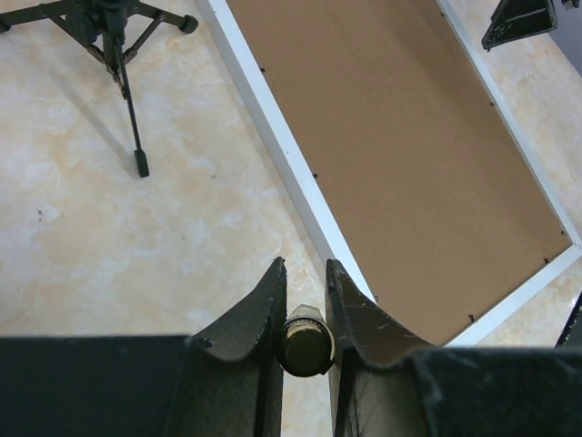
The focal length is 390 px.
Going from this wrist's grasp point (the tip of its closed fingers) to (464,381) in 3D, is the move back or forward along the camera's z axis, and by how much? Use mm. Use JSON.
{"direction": "back", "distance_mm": 113}

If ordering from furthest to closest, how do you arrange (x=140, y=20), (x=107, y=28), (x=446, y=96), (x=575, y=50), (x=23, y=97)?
(x=575, y=50), (x=446, y=96), (x=140, y=20), (x=23, y=97), (x=107, y=28)

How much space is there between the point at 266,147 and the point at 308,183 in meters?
0.06

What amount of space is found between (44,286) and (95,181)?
0.09 metres

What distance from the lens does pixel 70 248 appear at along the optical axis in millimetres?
305

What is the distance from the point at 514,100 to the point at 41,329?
24.95 inches

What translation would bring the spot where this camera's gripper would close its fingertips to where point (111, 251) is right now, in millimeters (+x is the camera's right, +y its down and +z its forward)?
(-148, 7, 166)

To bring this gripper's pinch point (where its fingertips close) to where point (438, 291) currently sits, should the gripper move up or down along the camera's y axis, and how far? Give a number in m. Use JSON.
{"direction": "down", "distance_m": 0.055}

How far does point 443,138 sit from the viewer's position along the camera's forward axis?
468 mm

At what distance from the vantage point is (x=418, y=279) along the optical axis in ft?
1.28

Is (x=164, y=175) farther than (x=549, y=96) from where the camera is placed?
No

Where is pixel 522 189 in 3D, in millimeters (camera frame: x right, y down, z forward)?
(312, -39, 512)

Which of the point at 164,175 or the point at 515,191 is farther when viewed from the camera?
the point at 515,191

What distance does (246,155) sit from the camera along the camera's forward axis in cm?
38.1

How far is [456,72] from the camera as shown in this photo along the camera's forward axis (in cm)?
52.7

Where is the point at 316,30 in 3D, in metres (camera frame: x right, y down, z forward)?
(0.029, -0.217, 0.452)

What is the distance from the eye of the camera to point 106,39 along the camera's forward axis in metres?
0.29

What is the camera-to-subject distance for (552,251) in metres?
0.50

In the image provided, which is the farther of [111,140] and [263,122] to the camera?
[263,122]

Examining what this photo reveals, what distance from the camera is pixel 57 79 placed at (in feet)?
1.11

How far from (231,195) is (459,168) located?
0.28m

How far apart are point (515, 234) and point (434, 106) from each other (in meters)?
0.19

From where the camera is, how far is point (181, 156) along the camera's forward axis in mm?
358

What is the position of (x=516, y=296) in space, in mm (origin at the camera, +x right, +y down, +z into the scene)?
(259, 89, 436)

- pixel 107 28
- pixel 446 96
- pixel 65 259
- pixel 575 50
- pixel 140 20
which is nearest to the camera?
pixel 107 28

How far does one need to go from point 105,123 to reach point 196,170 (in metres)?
0.09

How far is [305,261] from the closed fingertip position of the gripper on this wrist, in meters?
0.22
